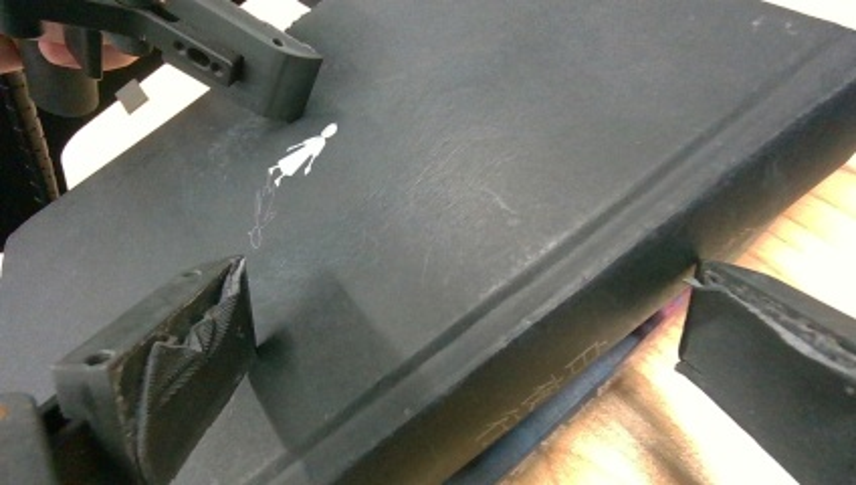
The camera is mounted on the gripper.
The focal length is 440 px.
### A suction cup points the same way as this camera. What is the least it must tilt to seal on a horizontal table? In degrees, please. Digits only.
36

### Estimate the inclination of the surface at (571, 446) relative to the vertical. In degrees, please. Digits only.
90

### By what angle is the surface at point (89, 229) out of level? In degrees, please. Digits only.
4

